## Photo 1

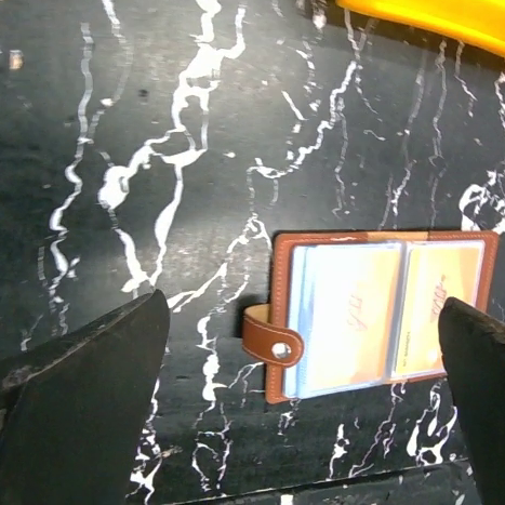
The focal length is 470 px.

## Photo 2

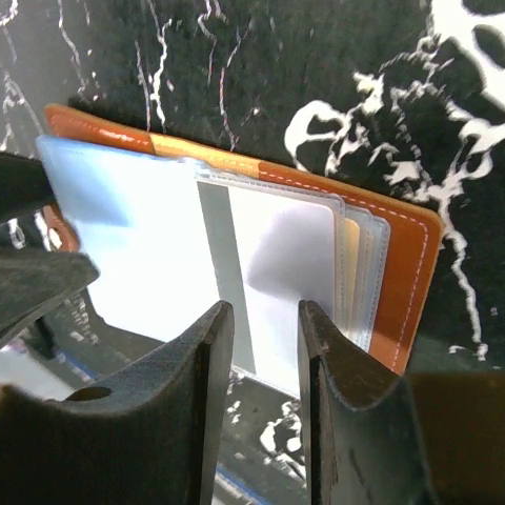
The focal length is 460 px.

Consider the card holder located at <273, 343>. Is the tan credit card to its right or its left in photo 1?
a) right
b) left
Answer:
a
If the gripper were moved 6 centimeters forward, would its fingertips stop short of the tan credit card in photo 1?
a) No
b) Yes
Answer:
b
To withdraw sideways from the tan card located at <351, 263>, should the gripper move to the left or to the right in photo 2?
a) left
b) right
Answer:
a
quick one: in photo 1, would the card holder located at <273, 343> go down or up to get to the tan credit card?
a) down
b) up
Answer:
b
